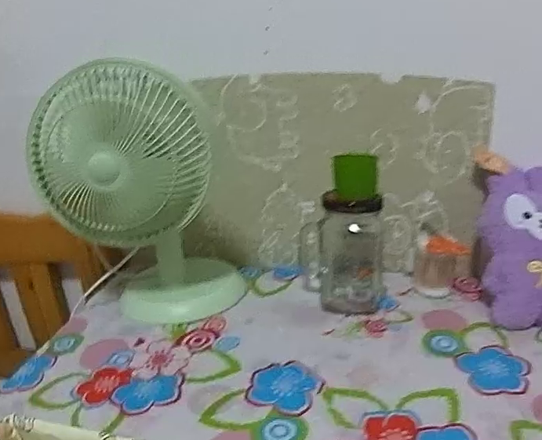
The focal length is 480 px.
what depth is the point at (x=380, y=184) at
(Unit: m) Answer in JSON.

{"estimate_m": 0.664}

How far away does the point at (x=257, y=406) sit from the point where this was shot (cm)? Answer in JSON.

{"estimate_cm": 41.6}

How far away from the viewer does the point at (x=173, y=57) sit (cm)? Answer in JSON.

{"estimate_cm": 66.7}

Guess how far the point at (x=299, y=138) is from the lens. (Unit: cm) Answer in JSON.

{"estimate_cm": 66.9}

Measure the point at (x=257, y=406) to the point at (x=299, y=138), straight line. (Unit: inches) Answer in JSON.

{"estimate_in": 15.1}

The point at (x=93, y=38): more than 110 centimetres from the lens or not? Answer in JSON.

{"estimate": false}

